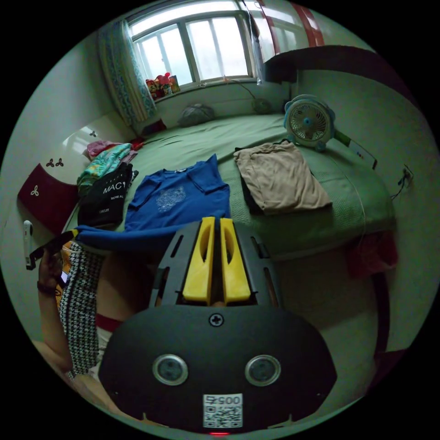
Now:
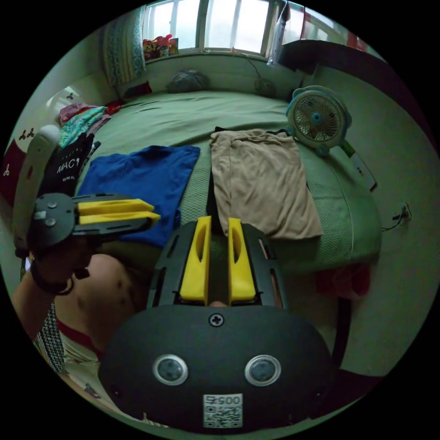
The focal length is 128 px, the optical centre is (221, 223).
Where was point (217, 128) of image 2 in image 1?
[236, 148]
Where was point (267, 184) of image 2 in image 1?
[282, 176]
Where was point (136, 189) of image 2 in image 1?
[187, 197]
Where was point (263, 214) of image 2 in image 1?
[284, 194]
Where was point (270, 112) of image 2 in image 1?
[272, 127]
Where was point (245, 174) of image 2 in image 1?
[265, 174]
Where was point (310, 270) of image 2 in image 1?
[332, 235]
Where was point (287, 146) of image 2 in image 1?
[290, 150]
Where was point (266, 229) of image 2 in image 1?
[288, 203]
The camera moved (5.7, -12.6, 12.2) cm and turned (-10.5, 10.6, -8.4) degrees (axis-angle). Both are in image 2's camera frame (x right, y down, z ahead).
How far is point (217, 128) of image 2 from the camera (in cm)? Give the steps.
Match in image 1: (236, 148)
Lens distortion: too large to triangulate
Depth by eye: about 44.4 cm
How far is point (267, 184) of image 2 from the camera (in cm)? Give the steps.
Match in image 1: (282, 176)
Lens distortion: too large to triangulate
Depth by eye: about 33.5 cm
